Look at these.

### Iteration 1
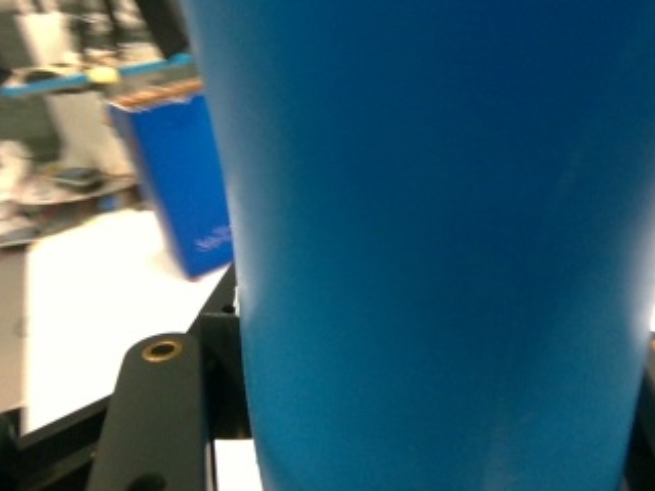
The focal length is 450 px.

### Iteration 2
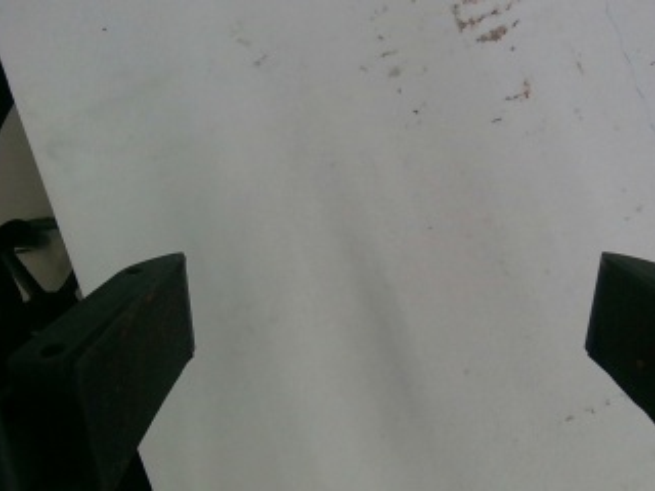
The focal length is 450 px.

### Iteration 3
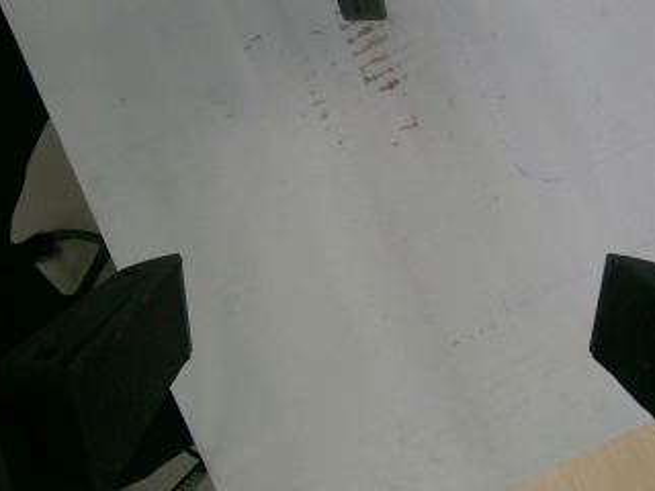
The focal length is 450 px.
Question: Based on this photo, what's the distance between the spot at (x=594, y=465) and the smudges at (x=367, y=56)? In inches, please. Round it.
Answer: 14 in

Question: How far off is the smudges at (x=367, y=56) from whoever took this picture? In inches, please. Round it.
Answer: 13 in

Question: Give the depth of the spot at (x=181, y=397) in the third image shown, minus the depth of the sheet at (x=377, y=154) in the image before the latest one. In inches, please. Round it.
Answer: 4 in

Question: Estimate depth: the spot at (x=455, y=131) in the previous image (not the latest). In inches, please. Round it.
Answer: 9 in

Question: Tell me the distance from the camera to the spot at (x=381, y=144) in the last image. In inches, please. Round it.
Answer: 13 in

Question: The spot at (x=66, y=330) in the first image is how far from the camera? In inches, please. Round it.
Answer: 16 in

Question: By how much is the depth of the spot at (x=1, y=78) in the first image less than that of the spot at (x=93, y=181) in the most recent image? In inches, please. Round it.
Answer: 7 in

